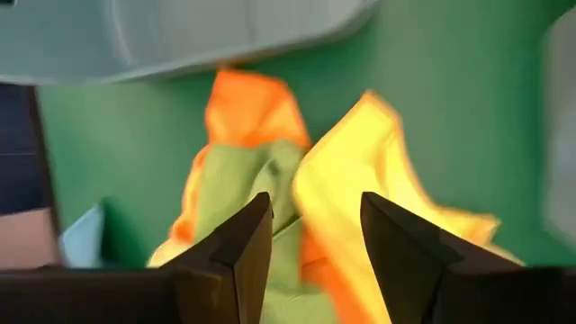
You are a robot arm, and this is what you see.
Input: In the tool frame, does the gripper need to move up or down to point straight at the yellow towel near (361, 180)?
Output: down
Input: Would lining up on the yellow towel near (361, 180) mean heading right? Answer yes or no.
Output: Yes.
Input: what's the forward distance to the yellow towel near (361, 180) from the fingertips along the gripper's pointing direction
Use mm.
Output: 101
